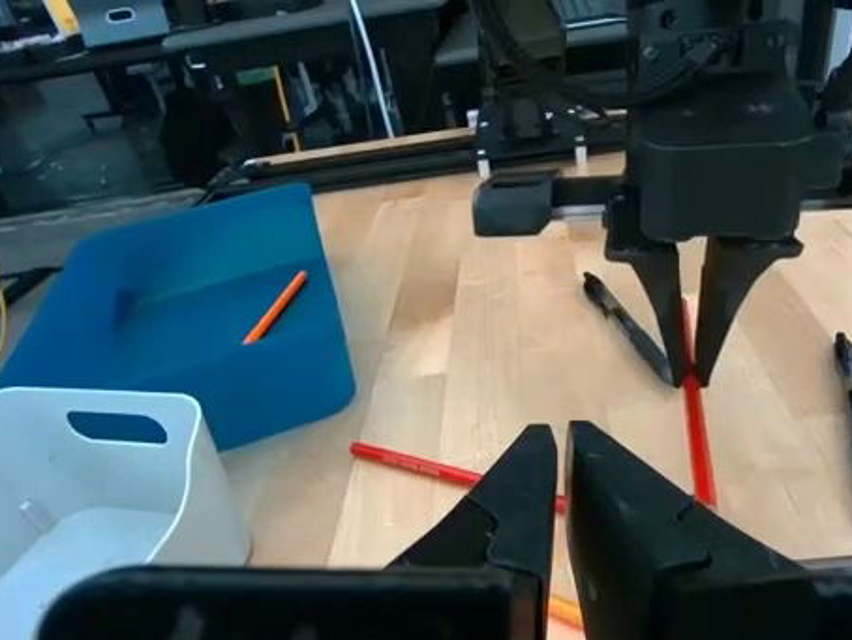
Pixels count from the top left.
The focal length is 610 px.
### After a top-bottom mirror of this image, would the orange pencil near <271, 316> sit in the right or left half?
Left

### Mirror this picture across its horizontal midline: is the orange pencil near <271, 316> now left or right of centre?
Left

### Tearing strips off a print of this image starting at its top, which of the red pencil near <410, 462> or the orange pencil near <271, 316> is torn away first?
The orange pencil

